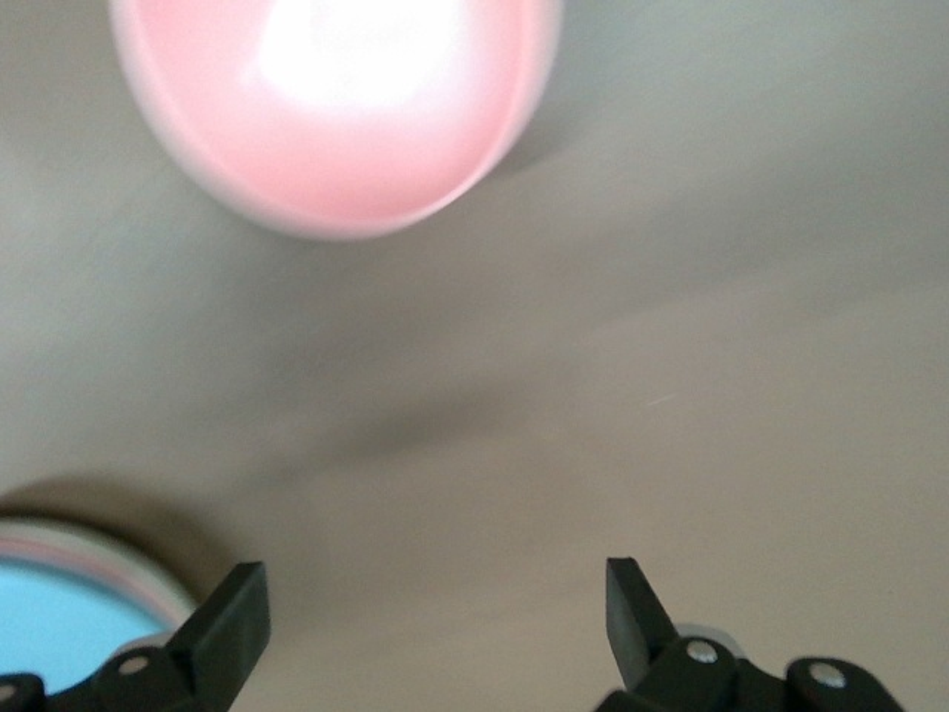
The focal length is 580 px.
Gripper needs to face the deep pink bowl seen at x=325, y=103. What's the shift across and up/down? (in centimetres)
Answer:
left 4.9, up 15.3
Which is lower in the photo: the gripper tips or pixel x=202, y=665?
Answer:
pixel x=202, y=665
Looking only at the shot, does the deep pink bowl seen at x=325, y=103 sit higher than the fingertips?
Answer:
yes
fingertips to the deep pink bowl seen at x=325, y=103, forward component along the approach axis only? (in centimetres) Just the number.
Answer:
8.3
